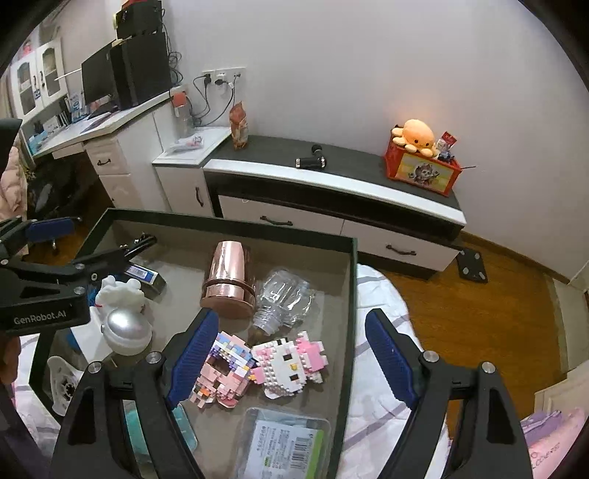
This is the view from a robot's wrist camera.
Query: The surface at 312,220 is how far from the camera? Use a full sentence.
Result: The surface at 312,220 lies at roughly 38.2 in from the camera.
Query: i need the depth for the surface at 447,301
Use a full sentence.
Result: Seen from the camera, the surface at 447,301 lies at a depth of 37.3 in.
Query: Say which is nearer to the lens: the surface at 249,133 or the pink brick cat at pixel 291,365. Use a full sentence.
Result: Of the surface at 249,133 and the pink brick cat at pixel 291,365, the one in front from the camera's view is the pink brick cat at pixel 291,365.
